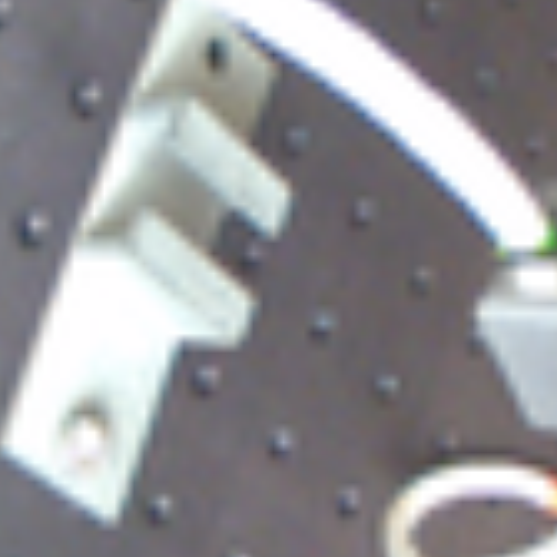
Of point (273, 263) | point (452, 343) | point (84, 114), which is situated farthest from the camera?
point (452, 343)

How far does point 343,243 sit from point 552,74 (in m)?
0.094

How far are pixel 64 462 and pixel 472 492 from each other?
0.421ft

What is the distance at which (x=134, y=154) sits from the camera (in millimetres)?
225

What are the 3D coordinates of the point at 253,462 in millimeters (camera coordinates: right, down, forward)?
(-6, 33, 248)

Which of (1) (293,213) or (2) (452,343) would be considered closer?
(1) (293,213)

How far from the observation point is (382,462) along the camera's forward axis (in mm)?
273

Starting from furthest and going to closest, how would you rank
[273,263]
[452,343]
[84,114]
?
[452,343], [273,263], [84,114]

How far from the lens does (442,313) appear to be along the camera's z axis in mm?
286

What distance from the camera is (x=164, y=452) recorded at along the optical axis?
0.234 meters

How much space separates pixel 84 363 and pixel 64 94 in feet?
0.142

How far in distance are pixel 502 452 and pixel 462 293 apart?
0.039 m

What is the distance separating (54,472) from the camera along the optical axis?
0.707 feet

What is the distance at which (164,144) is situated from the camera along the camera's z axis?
0.207 m

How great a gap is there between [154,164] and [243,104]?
28 millimetres

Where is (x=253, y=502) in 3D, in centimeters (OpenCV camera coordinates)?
(-0.6, 4.0, 24.8)

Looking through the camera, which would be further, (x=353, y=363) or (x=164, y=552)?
(x=353, y=363)

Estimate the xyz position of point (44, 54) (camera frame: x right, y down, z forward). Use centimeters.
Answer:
(-5.0, -3.6, 21.7)

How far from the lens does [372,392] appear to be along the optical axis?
27.1cm

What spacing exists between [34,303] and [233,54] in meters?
0.065

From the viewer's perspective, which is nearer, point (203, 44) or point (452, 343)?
point (203, 44)

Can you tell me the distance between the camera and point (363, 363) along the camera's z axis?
269 mm

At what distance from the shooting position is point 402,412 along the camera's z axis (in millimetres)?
277
